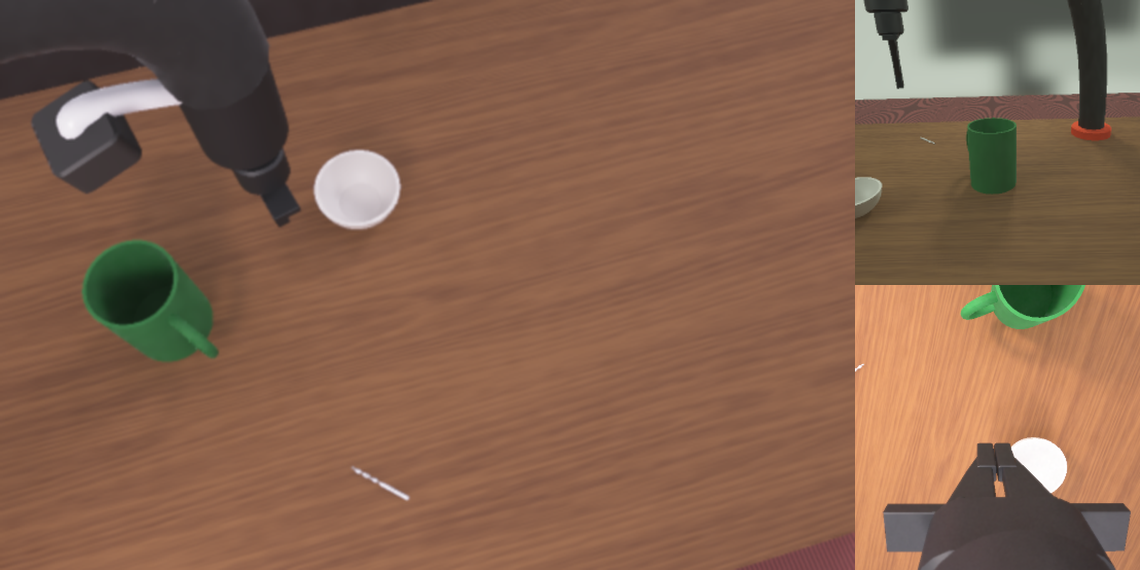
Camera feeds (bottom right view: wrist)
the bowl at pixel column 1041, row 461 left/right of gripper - right
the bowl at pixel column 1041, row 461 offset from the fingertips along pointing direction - 15 centimeters
